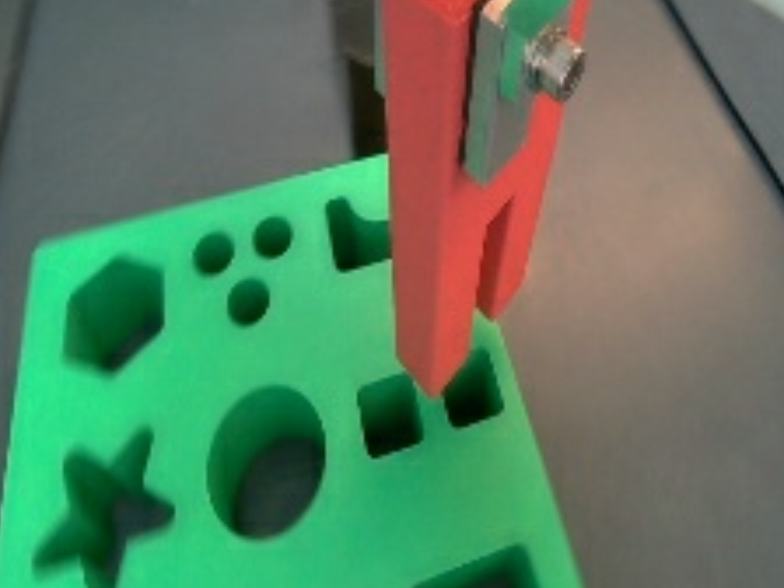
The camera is 293 millimetres above the table.
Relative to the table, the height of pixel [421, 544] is 48 millimetres.
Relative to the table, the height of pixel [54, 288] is 48 millimetres.
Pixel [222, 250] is 38 millimetres above the table.
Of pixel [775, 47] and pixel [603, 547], pixel [775, 47] is higher.
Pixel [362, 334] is 48 millimetres above the table.
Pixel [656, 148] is 0 millimetres above the table.
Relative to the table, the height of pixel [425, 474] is 48 millimetres.
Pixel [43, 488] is 49 millimetres above the table.
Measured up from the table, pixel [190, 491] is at 48 millimetres.
